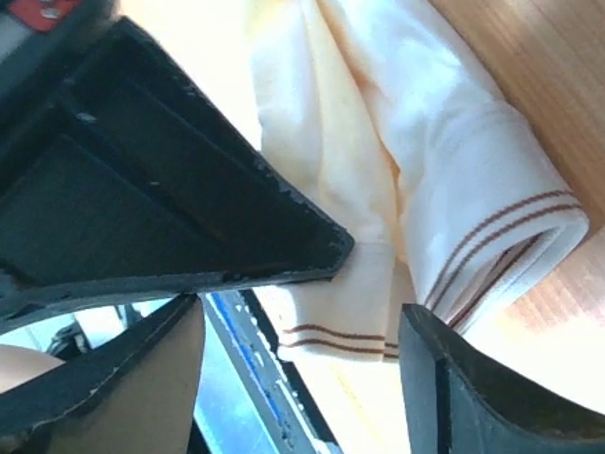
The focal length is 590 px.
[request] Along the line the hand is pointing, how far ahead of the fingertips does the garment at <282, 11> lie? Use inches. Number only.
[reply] 3.9
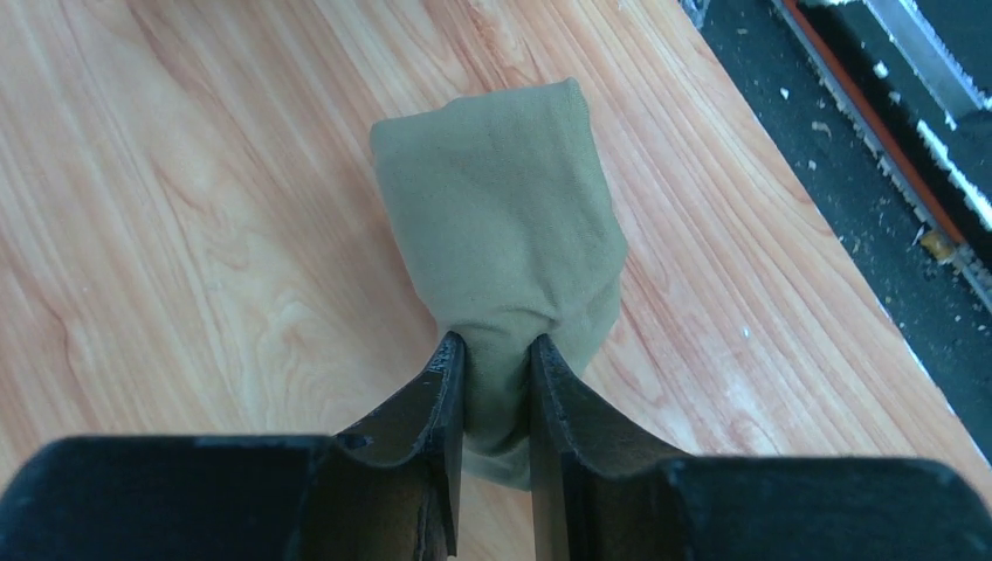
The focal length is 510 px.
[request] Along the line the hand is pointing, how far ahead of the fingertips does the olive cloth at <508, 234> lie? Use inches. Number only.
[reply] 0.3
